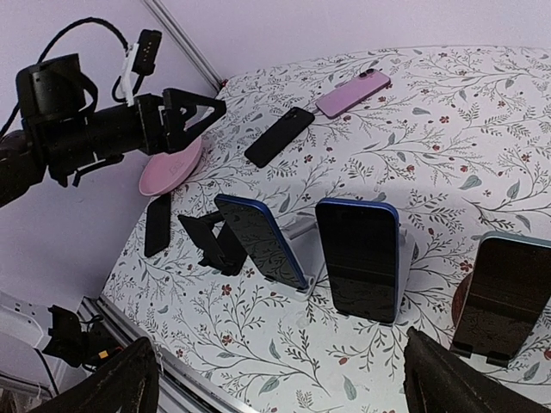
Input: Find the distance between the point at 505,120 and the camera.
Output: ~33.5 centimeters
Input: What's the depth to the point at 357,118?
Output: ~48.4 centimeters
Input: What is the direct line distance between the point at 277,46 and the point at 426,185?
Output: ~53.1 centimeters
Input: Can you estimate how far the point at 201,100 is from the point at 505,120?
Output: ~42.7 centimeters
